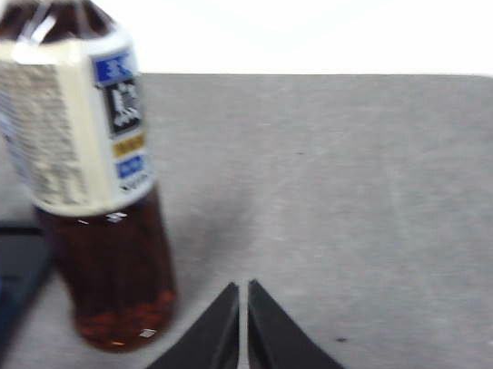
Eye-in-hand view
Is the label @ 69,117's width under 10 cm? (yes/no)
yes
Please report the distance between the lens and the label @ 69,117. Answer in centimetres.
I'd say 16.8 cm.
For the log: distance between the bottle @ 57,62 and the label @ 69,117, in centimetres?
About 2.2 cm.
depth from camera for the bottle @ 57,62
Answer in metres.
Roughly 0.157 m from the viewpoint.
